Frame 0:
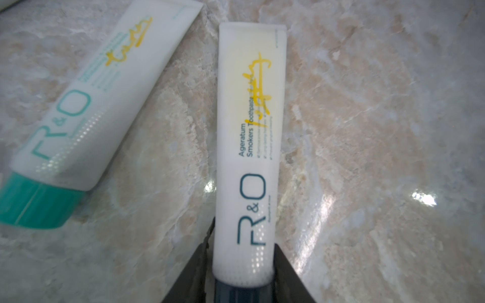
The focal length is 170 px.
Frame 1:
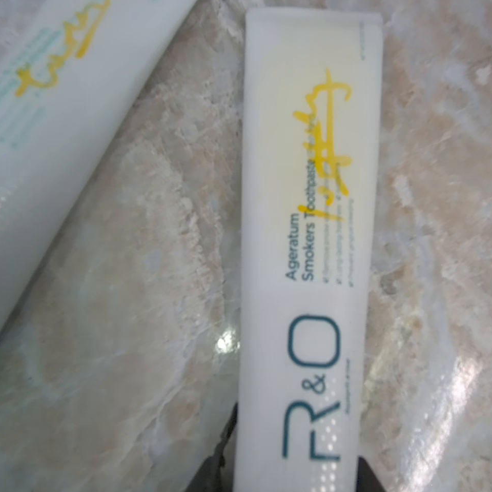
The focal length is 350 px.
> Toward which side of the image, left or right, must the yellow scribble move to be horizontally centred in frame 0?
right
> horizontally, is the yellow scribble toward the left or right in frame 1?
left
